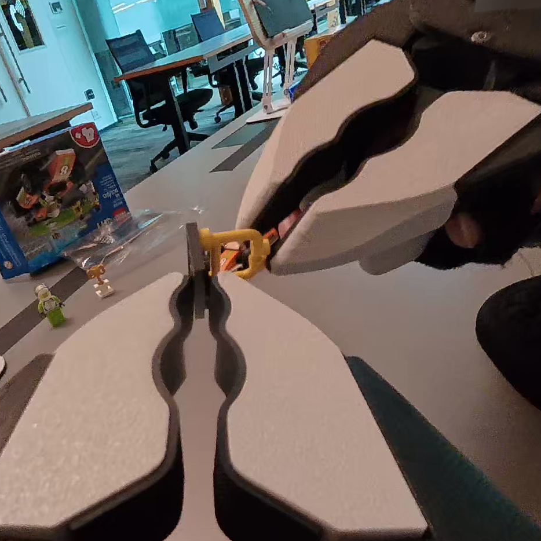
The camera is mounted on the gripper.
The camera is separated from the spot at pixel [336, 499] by 2.6 inches.
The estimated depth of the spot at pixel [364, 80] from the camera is 6.8 inches.
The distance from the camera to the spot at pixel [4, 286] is 22.0 inches.
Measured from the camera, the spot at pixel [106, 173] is 24.1 inches away.
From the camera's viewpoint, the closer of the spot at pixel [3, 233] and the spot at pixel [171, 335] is the spot at pixel [171, 335].
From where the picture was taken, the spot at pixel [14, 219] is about 21.2 inches away.
